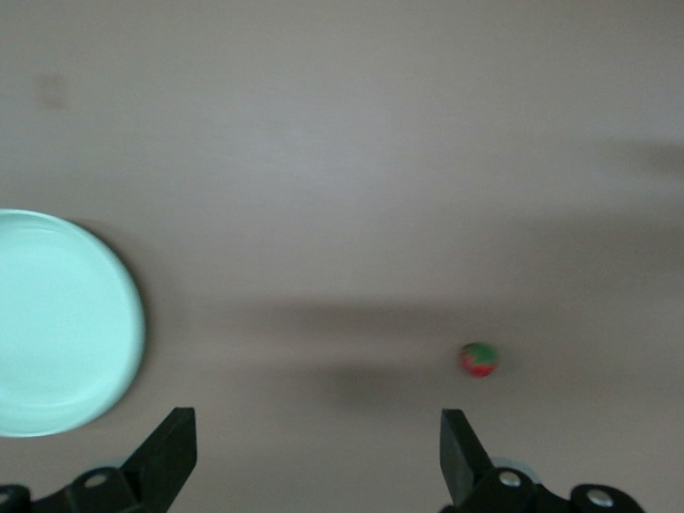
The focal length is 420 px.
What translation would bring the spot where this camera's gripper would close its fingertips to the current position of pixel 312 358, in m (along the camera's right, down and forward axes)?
(-0.021, 0.030, 0.226)

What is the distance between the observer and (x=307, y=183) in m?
0.38

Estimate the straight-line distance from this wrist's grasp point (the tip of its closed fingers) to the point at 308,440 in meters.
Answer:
0.26

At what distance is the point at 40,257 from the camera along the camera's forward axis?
0.37 meters

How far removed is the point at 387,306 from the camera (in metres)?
0.39

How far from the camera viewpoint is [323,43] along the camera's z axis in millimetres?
365

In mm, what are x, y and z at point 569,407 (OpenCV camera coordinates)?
(219, 144, 403)

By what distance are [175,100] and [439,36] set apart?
0.794 feet

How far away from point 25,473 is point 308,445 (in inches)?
10.64

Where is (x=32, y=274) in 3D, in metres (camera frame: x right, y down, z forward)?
(-0.283, 0.012, 0.371)

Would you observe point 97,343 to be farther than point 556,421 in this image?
No

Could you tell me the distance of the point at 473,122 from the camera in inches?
14.77

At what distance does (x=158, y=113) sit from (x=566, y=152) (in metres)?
0.37

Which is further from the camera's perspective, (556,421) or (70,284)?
(556,421)

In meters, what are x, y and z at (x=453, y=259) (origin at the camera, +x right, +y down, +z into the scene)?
(0.101, -0.002, 0.386)

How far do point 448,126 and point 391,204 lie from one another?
0.286 feet

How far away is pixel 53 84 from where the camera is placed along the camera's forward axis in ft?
1.19

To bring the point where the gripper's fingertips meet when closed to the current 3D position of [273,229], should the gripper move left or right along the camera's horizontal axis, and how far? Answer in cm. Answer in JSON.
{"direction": "left", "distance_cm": 5.6}

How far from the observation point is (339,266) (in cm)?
38.4

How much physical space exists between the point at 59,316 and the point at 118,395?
9.2 cm

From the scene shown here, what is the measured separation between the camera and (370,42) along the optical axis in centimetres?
36.6

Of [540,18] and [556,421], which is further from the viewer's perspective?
[556,421]

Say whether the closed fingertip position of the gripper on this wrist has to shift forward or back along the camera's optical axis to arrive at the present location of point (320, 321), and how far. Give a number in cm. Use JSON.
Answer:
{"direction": "forward", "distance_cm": 22.3}

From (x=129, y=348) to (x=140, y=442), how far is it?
98mm

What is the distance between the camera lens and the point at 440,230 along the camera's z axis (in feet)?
1.26
